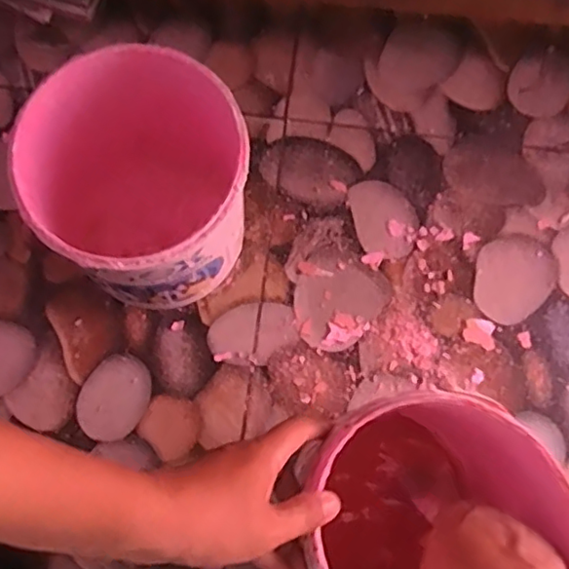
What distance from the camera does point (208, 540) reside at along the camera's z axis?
12.43 inches

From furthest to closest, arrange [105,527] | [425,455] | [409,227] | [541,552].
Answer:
1. [409,227]
2. [425,455]
3. [541,552]
4. [105,527]

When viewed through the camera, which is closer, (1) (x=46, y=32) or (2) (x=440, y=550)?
(2) (x=440, y=550)

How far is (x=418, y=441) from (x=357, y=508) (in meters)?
0.084

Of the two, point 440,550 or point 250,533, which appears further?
point 440,550

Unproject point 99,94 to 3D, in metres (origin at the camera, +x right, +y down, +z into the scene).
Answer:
(-0.155, -0.159, 0.494)

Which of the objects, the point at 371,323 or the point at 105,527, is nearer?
the point at 105,527

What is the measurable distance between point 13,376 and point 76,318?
89mm

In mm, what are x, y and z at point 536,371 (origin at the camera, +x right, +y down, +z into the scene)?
(242, 85, 617)

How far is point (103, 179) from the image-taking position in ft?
1.840

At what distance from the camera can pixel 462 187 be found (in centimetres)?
65.6

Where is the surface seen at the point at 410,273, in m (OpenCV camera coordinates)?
(0.126, -0.011, 0.632)

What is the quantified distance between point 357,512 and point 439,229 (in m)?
0.294

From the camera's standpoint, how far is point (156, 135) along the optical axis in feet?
1.837

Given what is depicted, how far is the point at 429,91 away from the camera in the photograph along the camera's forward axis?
67.8 centimetres

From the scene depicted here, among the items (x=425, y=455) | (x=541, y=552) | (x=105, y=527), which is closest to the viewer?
(x=105, y=527)

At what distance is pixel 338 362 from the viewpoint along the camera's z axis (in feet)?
1.989

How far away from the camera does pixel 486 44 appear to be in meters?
0.696

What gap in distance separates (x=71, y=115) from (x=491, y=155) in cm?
43.3

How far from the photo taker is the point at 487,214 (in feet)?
2.140

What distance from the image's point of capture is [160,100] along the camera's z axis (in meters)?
0.538

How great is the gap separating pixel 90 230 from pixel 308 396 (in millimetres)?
271

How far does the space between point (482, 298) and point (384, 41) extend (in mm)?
303
